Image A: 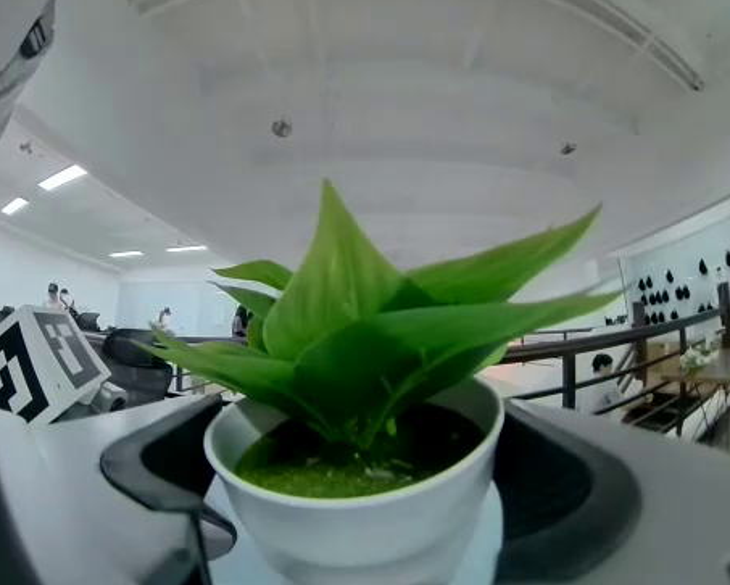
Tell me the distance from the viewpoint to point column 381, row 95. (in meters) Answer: 2.18 m
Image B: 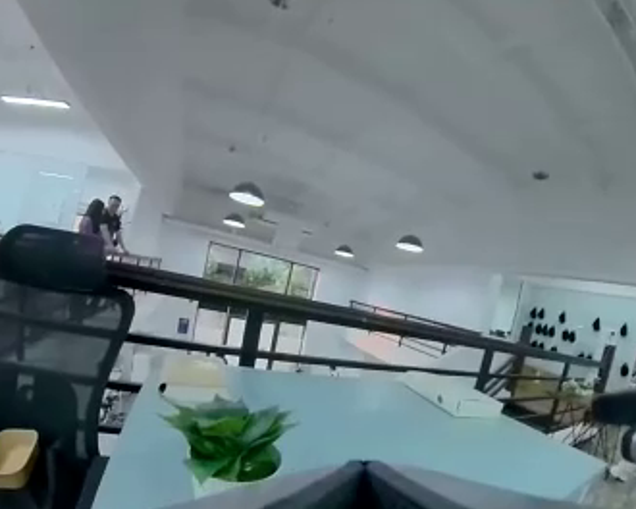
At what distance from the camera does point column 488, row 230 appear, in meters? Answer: 4.57 m
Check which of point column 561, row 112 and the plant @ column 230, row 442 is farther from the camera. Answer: point column 561, row 112
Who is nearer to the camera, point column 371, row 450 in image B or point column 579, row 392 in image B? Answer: point column 371, row 450 in image B
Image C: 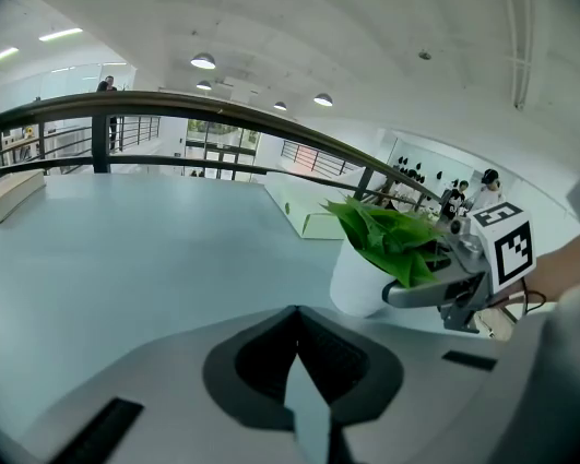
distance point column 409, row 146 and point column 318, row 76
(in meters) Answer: 3.38 m
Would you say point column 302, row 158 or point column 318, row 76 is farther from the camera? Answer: point column 302, row 158
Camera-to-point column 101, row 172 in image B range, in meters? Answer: 4.34 m
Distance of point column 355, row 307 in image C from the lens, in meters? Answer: 0.18 m
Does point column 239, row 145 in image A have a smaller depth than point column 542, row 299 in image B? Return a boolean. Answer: true
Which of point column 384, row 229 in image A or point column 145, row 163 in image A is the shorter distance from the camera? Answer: point column 145, row 163 in image A
